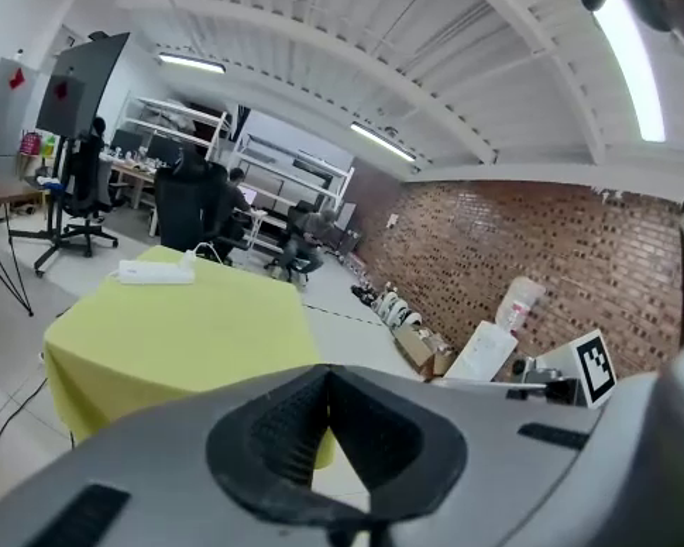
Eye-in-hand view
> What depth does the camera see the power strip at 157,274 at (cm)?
Approx. 47 cm.
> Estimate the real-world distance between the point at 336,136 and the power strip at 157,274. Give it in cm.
Approx. 402 cm.
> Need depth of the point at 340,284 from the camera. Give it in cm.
Approx. 388 cm.
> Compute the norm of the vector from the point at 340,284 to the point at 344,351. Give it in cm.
Approx. 197 cm.
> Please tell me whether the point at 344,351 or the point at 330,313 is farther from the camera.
The point at 330,313.
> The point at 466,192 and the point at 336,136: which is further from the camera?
The point at 336,136.
